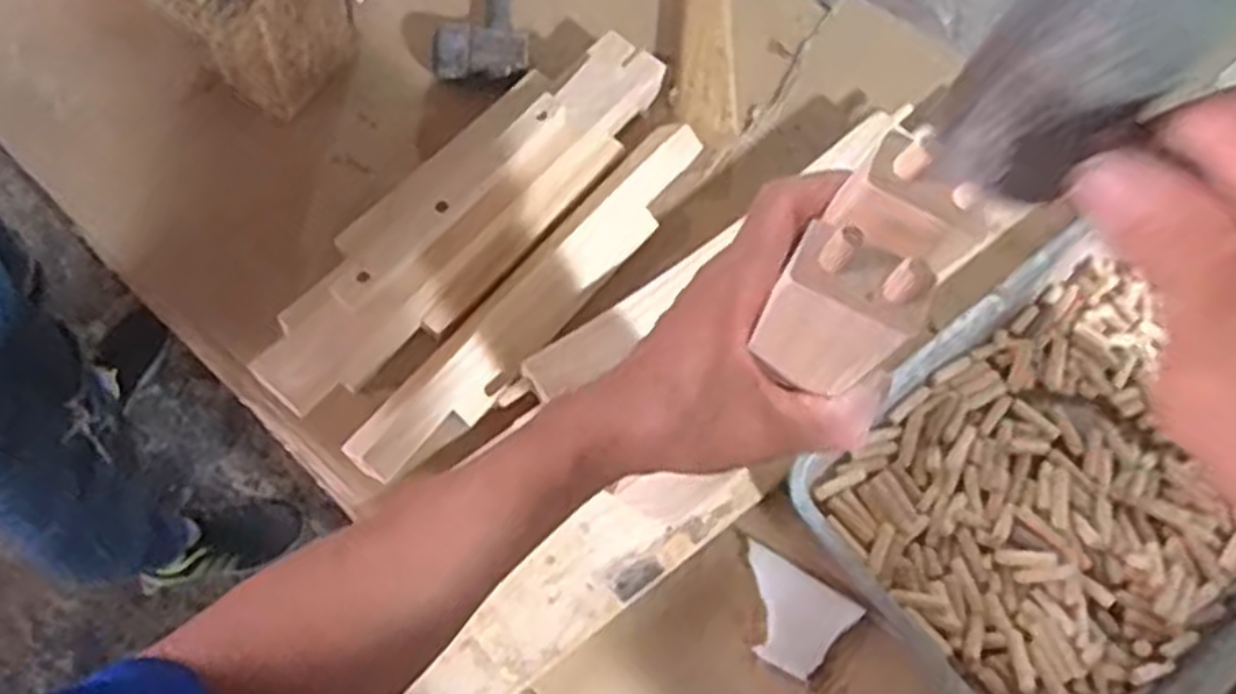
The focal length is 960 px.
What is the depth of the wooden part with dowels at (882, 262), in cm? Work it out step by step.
Opposite edges: (934, 147), (760, 364)
Real size ~ 10.1 cm
Apparent size = sqrt((934 - 760)**2 + (364 - 147)**2) = 278 px
Depth = focal length * real size / apparent size = 960 * 10.1 / 278 = 34.9 cm
